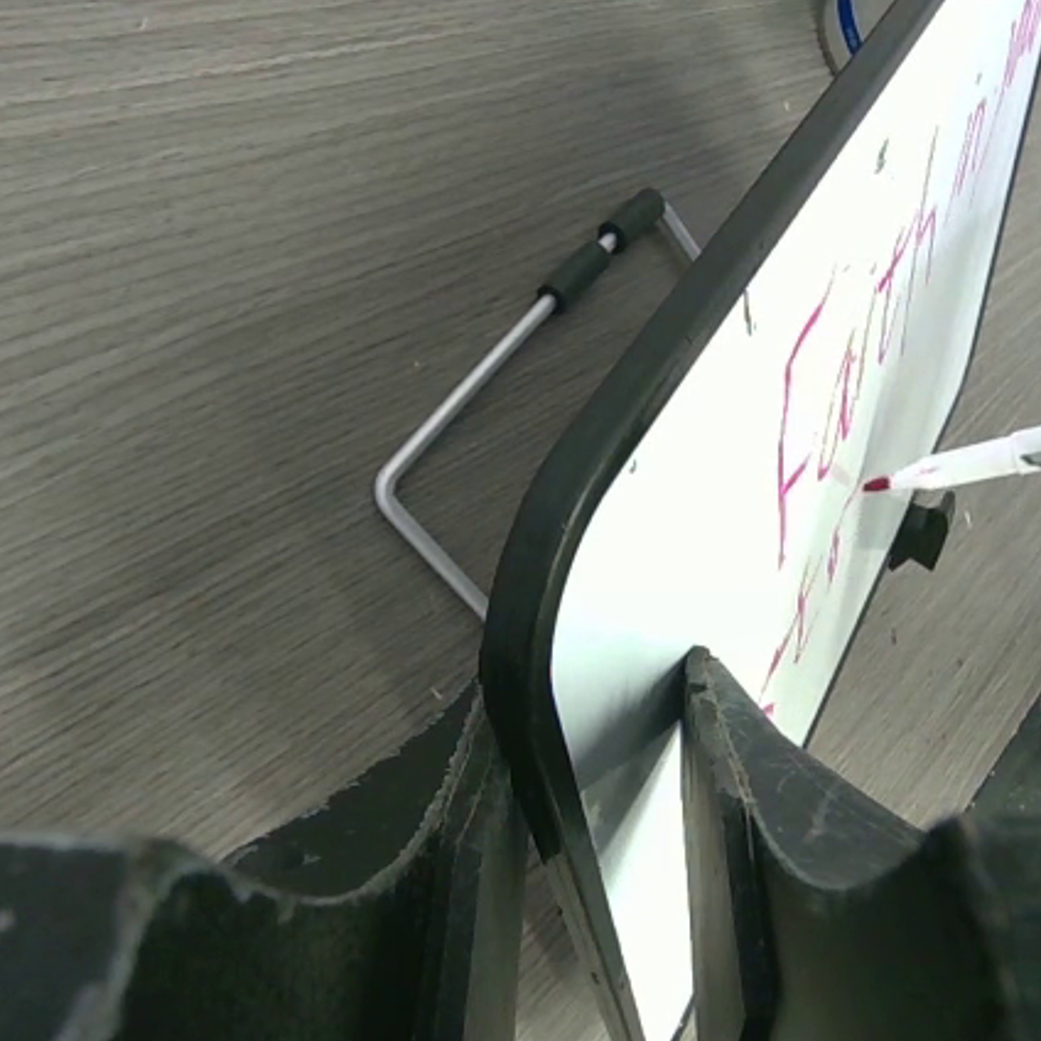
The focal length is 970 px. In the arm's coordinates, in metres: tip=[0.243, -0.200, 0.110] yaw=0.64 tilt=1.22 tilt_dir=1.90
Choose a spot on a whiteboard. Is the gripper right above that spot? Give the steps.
Whiteboard: pixel (700, 514)
Spot straight below the gripper: (332, 710)
Gap right in the image ≈ -0.007 m (measured parallel to the ground, though from here the point appears right of the landing spot)
Gap up in the image ≈ 0.018 m
Image right, in the arm's axes = (cos(yaw), sin(yaw)) = (cos(0.64), sin(0.64)) = (0.802, 0.597)
Image up, in the arm's axes = (-sin(yaw), cos(yaw)) = (-0.597, 0.802)
Move = gap right × image right + gap up × image up = -0.007 × (0.802, 0.597) + 0.018 × (-0.597, 0.802) = (-0.016, 0.010) m
New position = tip + move = (0.243, -0.200) + (-0.016, 0.010) = (0.227, -0.190) m
Distance to move = √((-0.016)² + 0.010²) = 0.019 m
Lined up (within 0.02 m)? 0.019 < 0.02, so yes
